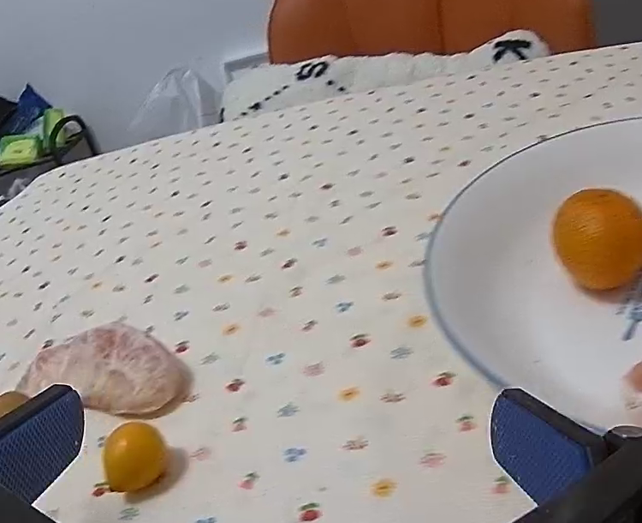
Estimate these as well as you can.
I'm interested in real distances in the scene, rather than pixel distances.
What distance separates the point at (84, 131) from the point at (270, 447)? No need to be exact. 189 cm
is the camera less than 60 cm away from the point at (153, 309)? Yes
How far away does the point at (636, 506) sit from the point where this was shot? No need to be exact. 8 cm
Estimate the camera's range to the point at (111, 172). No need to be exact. 56 cm
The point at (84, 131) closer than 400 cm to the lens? Yes
